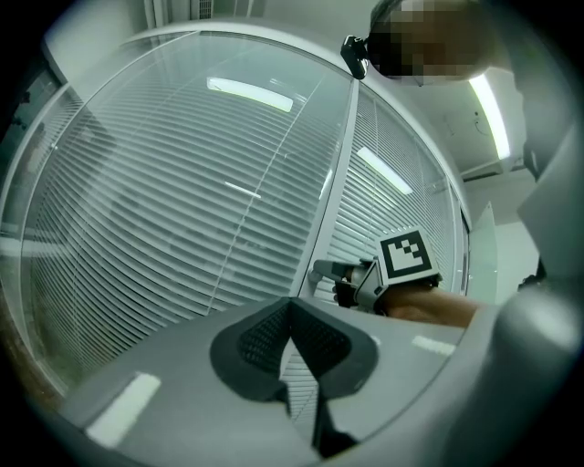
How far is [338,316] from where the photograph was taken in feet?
0.233

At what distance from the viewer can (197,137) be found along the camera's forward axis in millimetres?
247

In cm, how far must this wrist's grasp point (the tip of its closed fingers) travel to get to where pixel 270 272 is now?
17.3

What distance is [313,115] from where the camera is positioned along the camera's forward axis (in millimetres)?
362

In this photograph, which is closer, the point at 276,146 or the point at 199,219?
the point at 199,219

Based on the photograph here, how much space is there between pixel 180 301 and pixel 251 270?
0.521 feet

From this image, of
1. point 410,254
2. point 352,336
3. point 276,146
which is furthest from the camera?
point 276,146

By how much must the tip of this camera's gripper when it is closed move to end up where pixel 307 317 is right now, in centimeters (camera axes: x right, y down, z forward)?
(0.2, 0.2, -2.9)

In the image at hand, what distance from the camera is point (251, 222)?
273 mm

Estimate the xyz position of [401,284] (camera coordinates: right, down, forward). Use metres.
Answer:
(0.124, 0.059, 0.129)

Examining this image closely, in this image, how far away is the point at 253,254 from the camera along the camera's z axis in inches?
10.50

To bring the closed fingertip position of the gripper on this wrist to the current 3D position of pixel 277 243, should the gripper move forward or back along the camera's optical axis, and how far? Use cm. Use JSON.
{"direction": "forward", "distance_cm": 17.4}

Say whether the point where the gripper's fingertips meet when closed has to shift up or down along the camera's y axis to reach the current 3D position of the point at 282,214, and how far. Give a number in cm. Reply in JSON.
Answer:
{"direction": "up", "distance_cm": 9.3}

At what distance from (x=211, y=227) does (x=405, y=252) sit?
1.029 ft

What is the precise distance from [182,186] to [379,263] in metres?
0.367

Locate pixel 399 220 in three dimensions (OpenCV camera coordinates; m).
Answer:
(0.381, -0.046, 0.420)

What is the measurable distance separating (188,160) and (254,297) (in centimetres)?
32.8

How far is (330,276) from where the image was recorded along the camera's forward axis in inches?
8.26

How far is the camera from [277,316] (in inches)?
3.37

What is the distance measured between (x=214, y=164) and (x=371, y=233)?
43.9cm

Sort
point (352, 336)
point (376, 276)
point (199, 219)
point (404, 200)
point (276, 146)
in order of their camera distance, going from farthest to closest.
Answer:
point (404, 200) > point (276, 146) > point (199, 219) > point (376, 276) > point (352, 336)

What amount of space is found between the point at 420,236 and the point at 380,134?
617 millimetres

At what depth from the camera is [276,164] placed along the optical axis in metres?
0.305

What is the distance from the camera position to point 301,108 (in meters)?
0.353

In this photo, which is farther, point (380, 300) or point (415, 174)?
point (415, 174)

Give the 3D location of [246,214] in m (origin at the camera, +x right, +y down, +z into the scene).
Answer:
(-0.094, -0.037, 0.272)

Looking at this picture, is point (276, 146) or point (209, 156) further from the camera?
point (276, 146)
